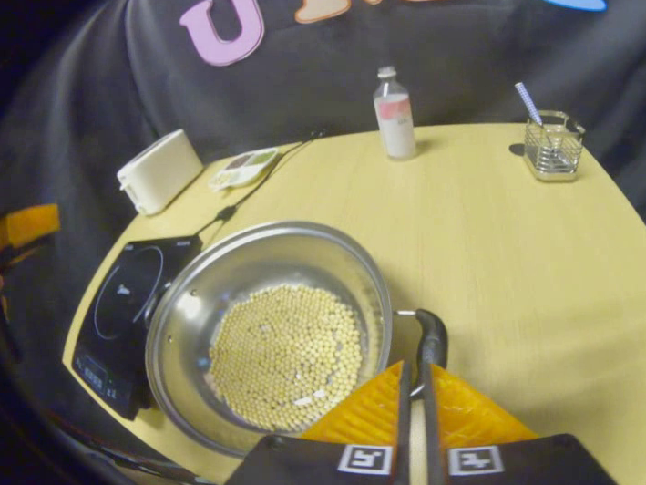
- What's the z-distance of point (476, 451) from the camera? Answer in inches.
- 2 inches.
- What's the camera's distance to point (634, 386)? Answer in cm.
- 12 centimeters.
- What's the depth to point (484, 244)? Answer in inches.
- 12 inches.
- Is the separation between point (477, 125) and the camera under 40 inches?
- Yes.
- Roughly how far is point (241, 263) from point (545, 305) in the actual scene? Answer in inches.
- 14 inches.
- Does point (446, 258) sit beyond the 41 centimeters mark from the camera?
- No.
